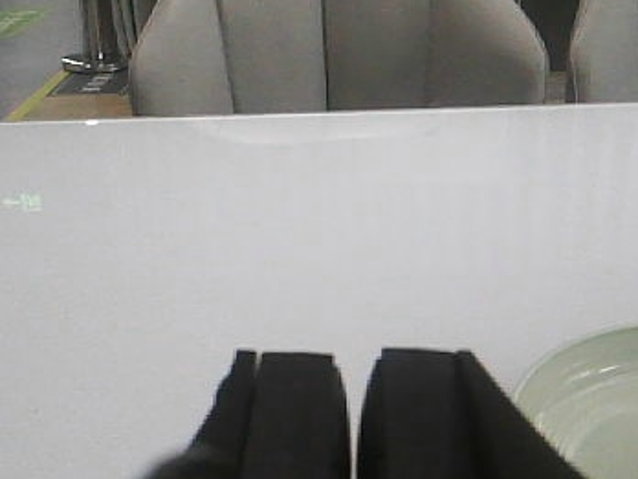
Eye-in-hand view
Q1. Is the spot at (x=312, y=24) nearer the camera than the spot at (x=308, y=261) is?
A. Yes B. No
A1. B

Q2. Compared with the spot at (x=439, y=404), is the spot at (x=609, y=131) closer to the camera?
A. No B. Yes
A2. A

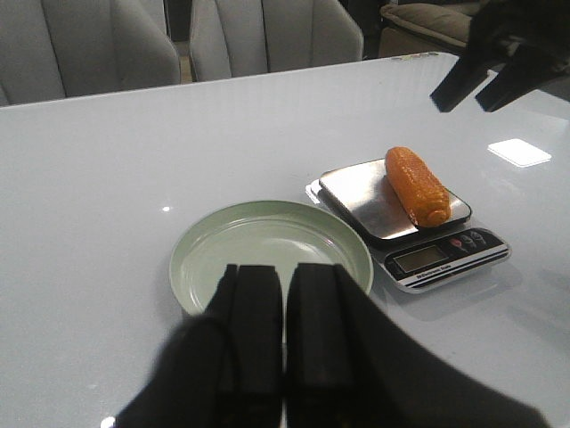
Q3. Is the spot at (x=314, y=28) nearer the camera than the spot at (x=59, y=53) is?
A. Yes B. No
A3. B

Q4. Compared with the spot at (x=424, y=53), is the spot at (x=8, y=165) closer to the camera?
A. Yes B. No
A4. A

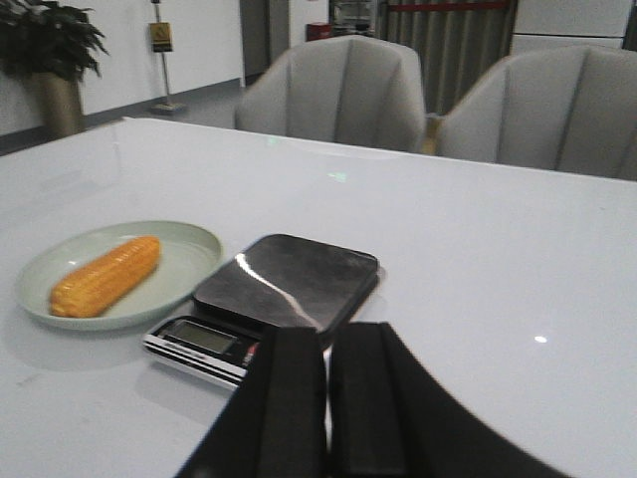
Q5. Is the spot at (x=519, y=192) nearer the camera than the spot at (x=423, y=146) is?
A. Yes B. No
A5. A

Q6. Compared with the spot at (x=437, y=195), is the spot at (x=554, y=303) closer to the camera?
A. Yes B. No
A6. A

